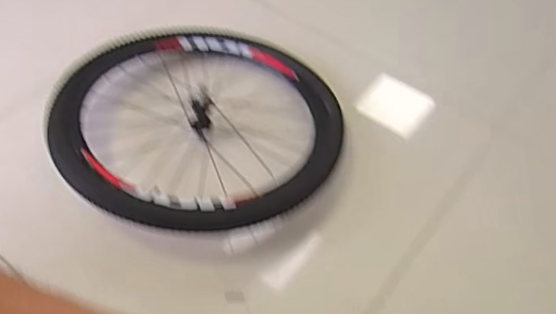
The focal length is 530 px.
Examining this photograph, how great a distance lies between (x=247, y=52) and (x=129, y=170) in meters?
0.387

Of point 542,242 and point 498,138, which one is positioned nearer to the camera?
point 542,242

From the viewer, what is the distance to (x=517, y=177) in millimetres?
1001

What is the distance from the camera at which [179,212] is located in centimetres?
80.9

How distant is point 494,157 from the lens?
1032 mm

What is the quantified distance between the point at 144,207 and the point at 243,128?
0.258 metres

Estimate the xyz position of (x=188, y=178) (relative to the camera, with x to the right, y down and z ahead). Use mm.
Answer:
(-154, 37, 907)

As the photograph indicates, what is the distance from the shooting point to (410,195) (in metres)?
1.010

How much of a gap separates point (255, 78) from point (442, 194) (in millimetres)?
438

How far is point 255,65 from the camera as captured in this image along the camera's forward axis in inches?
43.61

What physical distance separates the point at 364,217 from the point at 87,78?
58.4 centimetres

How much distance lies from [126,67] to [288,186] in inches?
16.80

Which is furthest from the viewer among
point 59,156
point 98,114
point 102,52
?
point 102,52

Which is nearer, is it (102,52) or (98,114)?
(98,114)

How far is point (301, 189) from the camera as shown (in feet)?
2.900

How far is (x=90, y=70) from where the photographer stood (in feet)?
3.316

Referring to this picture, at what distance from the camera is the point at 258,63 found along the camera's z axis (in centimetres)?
111.1

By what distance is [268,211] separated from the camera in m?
0.843

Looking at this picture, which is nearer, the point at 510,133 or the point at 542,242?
the point at 542,242

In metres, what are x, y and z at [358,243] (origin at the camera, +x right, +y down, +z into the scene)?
(0.145, 0.156, 0.951)

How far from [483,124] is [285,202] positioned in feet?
1.692

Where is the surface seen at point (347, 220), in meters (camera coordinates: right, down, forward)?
(0.131, 0.118, 0.984)

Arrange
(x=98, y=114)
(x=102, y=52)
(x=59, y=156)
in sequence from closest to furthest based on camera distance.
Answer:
1. (x=59, y=156)
2. (x=98, y=114)
3. (x=102, y=52)
